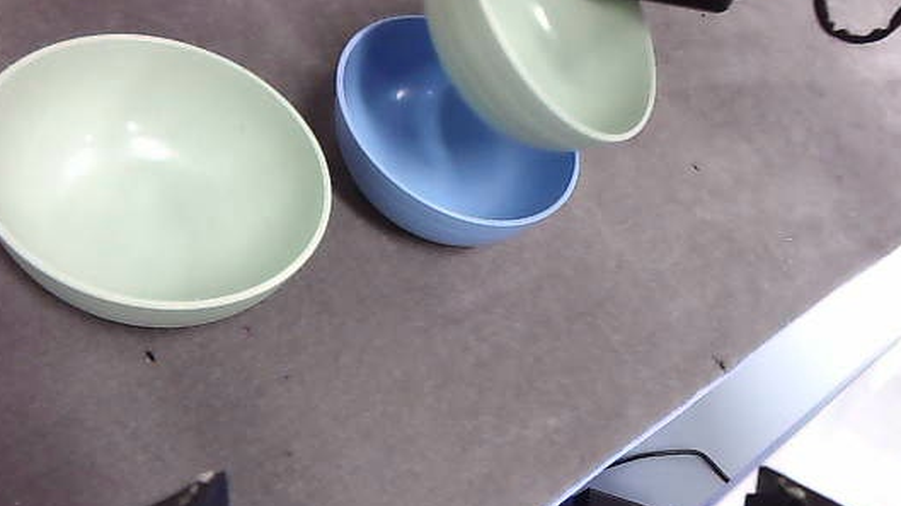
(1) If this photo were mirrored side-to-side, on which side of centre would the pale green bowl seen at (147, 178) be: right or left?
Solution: Right
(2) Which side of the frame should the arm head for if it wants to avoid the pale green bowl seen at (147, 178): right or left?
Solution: Right
